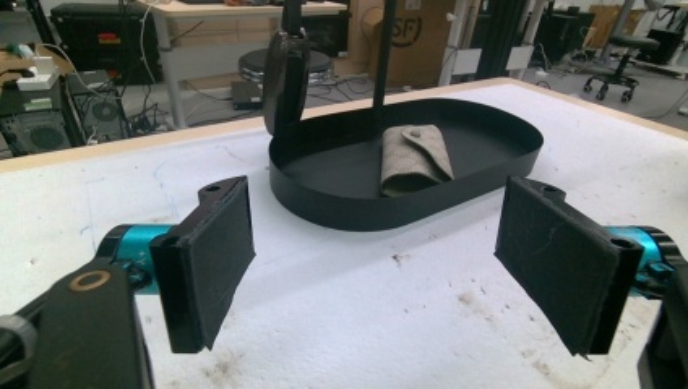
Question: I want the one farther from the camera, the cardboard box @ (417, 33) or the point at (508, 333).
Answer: cardboard box @ (417, 33)

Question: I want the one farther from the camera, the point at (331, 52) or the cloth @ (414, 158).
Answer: point at (331, 52)

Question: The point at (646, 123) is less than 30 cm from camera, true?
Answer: no

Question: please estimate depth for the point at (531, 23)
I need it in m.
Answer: 2.394

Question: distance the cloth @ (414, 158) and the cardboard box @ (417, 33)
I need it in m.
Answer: 2.543

